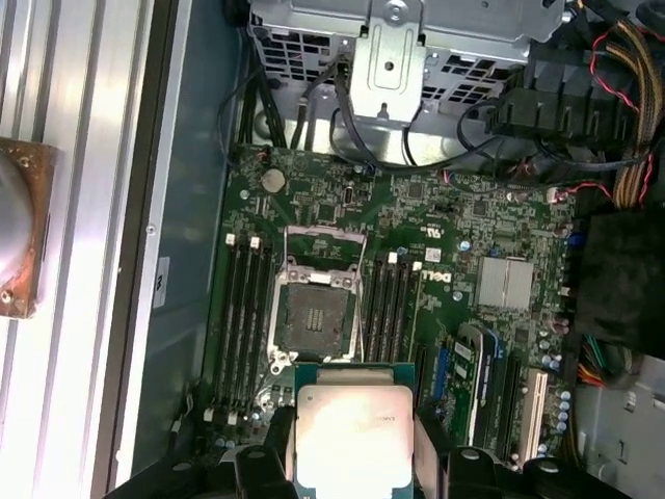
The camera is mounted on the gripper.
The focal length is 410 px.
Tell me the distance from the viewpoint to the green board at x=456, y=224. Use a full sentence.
The estimated depth of the green board at x=456, y=224 from the camera is 36.0 cm.
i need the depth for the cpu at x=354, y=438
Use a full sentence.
The depth of the cpu at x=354, y=438 is 15.0 cm.
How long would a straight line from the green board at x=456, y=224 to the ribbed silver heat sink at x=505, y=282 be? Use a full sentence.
The 3D distance between the green board at x=456, y=224 and the ribbed silver heat sink at x=505, y=282 comes to 6.5 cm.
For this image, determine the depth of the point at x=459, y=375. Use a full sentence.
Measured from the camera, the point at x=459, y=375 is 31.5 cm away.
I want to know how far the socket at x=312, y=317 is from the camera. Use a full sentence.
The image puts the socket at x=312, y=317 at a depth of 35.6 cm.
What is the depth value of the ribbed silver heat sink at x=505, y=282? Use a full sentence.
From where the picture was taken, the ribbed silver heat sink at x=505, y=282 is about 35.2 cm away.
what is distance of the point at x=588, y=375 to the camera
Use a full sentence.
The image puts the point at x=588, y=375 at a depth of 33.6 cm.
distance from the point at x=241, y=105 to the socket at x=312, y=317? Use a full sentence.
distance from the point at x=241, y=105 to the socket at x=312, y=317 is roughly 20.0 cm
